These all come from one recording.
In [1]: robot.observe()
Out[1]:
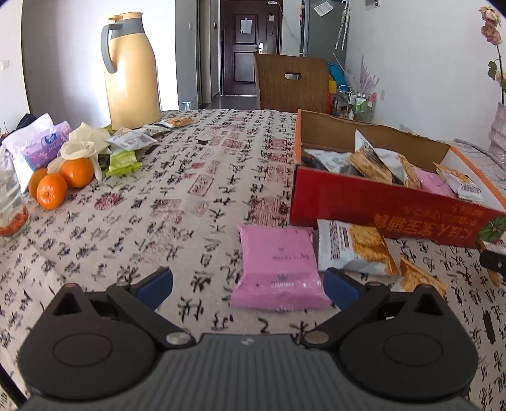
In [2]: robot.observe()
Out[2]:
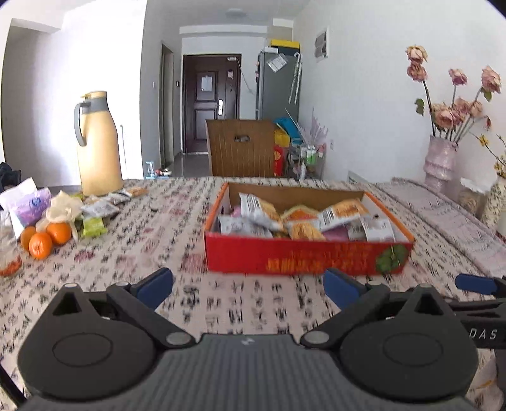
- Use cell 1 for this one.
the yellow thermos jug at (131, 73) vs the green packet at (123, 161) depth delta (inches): 4.0
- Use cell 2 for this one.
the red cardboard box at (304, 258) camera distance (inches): 12.4
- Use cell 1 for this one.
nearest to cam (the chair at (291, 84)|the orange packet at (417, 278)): orange packet
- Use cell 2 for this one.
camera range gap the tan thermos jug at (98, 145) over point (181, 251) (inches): 6.2
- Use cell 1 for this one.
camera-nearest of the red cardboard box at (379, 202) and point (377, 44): red cardboard box at (379, 202)
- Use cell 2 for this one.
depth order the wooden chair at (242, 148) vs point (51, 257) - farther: wooden chair at (242, 148)
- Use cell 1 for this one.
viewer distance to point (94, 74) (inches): 83.2
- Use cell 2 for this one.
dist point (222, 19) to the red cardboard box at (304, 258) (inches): 173.6
